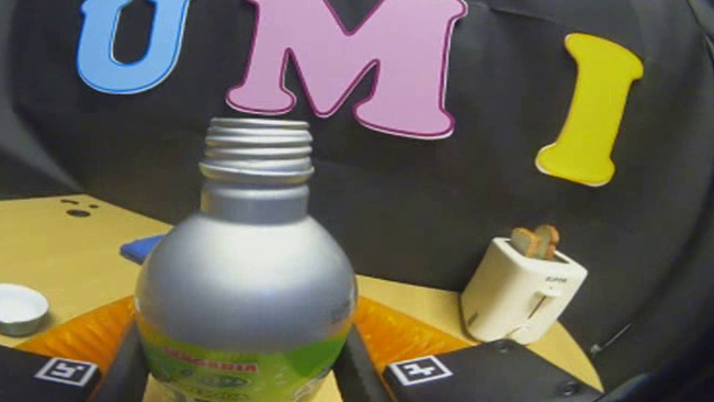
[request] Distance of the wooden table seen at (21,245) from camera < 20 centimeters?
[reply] No
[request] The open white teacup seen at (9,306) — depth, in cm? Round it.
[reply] Looks like 20 centimeters.
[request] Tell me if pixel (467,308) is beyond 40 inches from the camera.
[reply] No
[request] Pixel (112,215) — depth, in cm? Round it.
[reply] I'd estimate 61 centimeters.
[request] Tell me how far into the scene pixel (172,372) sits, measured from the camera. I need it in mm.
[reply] 80 millimeters from the camera.
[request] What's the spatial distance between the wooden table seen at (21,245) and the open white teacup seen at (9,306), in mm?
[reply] Just about 250 millimeters.
